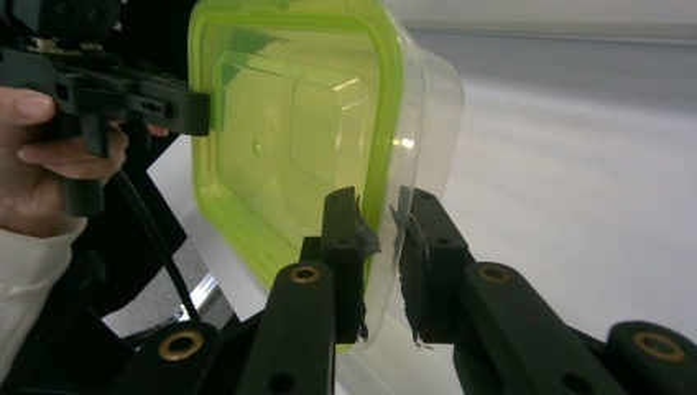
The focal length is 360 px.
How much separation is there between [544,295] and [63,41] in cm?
30.3

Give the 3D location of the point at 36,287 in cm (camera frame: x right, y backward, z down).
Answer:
(-24.7, -28.2, 7.2)

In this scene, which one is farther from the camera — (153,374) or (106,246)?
(106,246)

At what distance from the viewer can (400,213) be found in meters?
0.090

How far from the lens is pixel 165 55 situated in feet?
3.276

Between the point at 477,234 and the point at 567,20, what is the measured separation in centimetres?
16.0

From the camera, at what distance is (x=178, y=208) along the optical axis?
0.399m

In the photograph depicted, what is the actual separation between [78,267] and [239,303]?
0.241 m

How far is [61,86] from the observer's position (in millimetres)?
186

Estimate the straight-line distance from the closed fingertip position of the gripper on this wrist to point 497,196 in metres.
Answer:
0.127

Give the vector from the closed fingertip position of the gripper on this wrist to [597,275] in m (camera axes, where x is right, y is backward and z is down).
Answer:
(0.107, -0.052, 0.030)

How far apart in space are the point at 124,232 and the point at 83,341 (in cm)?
92.3

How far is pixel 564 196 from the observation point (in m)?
0.191

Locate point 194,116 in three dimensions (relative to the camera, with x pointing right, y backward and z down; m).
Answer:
(-0.083, -0.192, -0.044)

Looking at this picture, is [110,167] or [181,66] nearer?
[110,167]

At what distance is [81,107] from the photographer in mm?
185

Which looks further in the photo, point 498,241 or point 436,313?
point 498,241

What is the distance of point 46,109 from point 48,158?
47 millimetres

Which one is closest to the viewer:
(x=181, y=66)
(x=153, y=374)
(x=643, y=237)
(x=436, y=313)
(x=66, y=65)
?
(x=153, y=374)

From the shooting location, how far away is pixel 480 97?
10.12 inches

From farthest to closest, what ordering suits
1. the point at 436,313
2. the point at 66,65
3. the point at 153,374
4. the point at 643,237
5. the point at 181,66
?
the point at 181,66 → the point at 66,65 → the point at 643,237 → the point at 436,313 → the point at 153,374

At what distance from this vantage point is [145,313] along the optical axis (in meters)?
1.455

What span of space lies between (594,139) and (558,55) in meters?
0.077

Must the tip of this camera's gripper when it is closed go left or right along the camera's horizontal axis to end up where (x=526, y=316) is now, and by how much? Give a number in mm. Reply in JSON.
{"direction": "right", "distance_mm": 20}

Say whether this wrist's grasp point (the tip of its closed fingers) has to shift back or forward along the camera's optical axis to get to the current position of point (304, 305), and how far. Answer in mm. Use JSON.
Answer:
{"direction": "back", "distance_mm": 53}

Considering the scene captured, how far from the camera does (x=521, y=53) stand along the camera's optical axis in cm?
25.8

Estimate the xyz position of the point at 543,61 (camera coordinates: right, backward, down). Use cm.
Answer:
(13.4, -24.4, -9.3)
